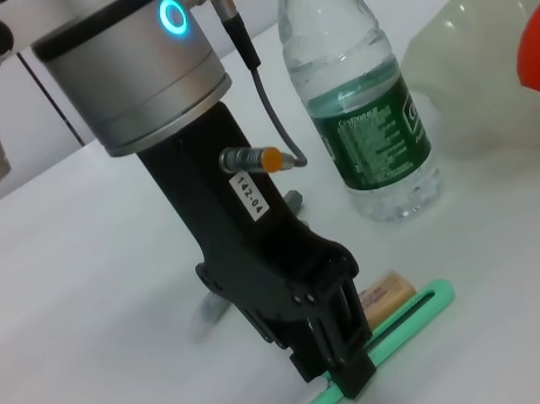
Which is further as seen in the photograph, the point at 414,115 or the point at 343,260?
the point at 414,115

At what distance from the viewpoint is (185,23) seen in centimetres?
25.8

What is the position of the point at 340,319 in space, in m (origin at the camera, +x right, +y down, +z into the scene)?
(0.030, 0.049, 0.298)

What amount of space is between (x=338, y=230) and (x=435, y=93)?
0.350ft

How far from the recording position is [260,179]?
11.02 inches

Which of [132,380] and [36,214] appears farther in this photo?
[36,214]

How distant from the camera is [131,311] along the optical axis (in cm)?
49.6

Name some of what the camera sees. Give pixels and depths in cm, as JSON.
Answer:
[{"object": "green art knife", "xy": [395, 334], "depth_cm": 34.3}, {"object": "translucent fruit plate", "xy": [476, 58], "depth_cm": 50.7}, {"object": "tan eraser", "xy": [385, 292], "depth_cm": 36.5}]

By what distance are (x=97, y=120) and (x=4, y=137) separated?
625 mm

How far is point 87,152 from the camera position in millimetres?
826

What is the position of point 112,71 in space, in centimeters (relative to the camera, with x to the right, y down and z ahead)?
(-5.4, -4.5, 24.6)

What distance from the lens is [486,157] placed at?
446mm

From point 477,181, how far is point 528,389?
0.538 feet

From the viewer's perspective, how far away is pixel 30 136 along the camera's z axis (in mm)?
844

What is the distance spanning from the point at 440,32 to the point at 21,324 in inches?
15.05

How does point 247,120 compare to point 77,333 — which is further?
point 247,120

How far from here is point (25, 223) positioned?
73.1cm

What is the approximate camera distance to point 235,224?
0.28m
